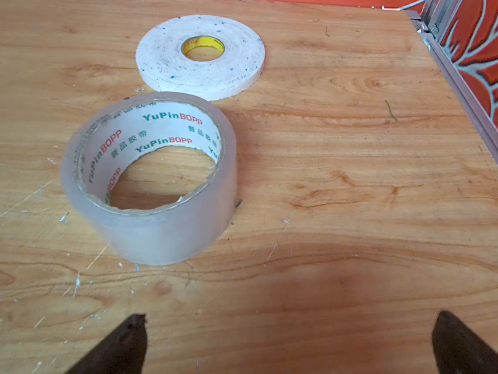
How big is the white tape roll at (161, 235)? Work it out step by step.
Actual size ≈ 10.3 cm
Edges: (101, 111), (219, 235)
Apparent size = √((219 − 101)² + (235 − 111)²) = 171 px
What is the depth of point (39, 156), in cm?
21.3
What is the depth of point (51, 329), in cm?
15.3
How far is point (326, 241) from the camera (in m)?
0.199
